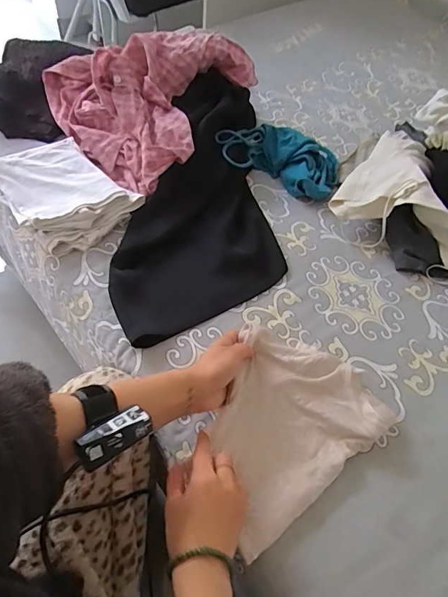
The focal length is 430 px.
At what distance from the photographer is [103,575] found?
49.9 centimetres

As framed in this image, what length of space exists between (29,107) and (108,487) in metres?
0.769

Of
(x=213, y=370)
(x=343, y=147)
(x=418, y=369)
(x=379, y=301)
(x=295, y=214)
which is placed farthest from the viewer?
(x=343, y=147)

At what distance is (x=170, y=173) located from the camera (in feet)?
2.546

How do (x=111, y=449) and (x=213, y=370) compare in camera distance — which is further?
(x=213, y=370)

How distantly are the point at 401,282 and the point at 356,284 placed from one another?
8.3cm

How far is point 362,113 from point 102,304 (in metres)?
0.812

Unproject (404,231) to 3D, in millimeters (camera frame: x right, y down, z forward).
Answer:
(318, -118, 745)

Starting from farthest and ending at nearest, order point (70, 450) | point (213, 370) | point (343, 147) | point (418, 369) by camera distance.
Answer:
point (343, 147) → point (418, 369) → point (213, 370) → point (70, 450)

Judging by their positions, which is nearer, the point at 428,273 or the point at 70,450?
the point at 70,450

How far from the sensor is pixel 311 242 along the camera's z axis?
774 mm

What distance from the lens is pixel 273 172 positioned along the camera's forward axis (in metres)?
0.893

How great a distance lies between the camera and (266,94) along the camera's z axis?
3.497 feet

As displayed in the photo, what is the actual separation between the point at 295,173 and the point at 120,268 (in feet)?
1.393

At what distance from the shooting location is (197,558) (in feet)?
1.262

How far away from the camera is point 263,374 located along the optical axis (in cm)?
56.3

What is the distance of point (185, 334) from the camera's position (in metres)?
0.624

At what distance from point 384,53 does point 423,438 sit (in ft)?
3.593

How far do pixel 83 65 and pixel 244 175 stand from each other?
41.5 centimetres

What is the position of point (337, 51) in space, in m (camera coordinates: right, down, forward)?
(0.320, -0.697, 1.208)

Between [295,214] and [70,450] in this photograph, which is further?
[295,214]

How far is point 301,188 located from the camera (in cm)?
82.7

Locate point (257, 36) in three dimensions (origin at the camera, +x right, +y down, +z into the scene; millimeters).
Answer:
(96, -740, 1211)
